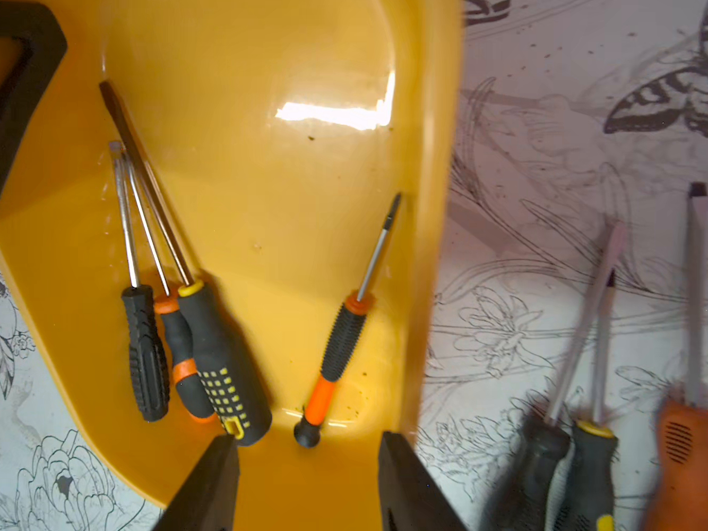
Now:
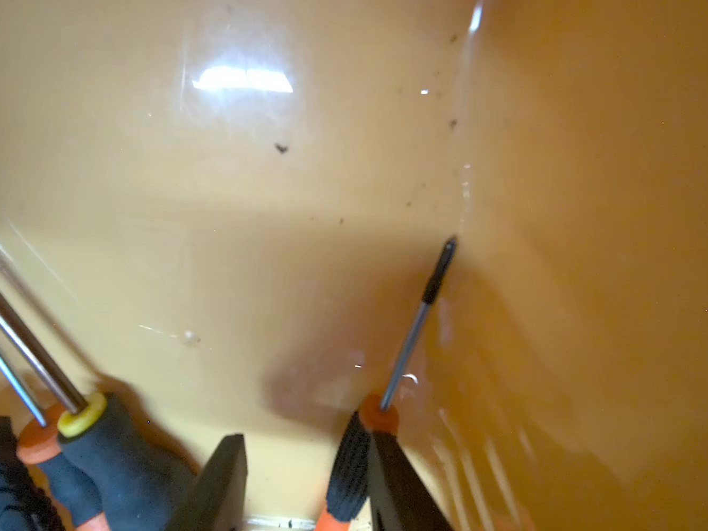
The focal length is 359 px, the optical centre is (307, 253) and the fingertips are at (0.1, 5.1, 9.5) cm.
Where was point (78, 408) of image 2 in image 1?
[190, 282]
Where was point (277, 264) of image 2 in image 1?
[303, 202]
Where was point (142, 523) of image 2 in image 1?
[214, 358]
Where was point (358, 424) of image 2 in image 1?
[345, 310]
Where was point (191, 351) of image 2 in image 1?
[256, 254]
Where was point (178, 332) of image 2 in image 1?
[249, 243]
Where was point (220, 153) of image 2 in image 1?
[282, 139]
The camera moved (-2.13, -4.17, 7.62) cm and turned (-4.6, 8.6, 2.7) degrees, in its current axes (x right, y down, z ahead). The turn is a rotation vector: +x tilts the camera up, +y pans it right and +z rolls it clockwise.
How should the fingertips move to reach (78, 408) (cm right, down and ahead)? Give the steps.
In image 1: (190, 282)
Lens distortion: small
Without the rotation = (190, 282) rotated by (4.6, -8.6, -2.7) degrees = (128, 261)
Disparity in y = 261 − 408 = -147 px
Pixels from centre = 261 − 253 = 8 px
Depth = (focal length × move down − pixels from centre × move ahead) ÷ disparity = (359 × (-4.17) − 8 × 7.62) ÷ (-147) = (-1497.03 − 60.96) ÷ (-147) = -1557.99 ÷ (-147) = 10.6 cm
Right of the camera ≈ -6.8 cm
Down from the camera ≈ 4.3 cm
From the fingertips = (right, down, depth) − fingertips = (-6.8, 4.3, 10.6) − (0.1, 5.1, 9.5) = (-6.9, -0.8, 1.1) cm
Between the fingers? no
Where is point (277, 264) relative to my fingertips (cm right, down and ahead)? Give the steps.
In image 1: (303, 202)
Lens distortion: small, but non-square pixels can throw off triangulation
Depth by eye ≈ 9.1 cm
Right of the camera = (x − centre x) × depth ÷ focal length = (277 − 307) × 9.1 ÷ 359 = -0.8 cm
Down from the camera = (y − centre y) × depth ÷ focal length = (264 − 253) × 9.1 ÷ 359 = 0.3 cm
From the fingertips = (right, down, depth) − fingertips = (-0.8, 0.3, 9.1) − (0.1, 5.1, 9.5) = (-0.9, -4.8, -0.4) cm
Between the fingers? no
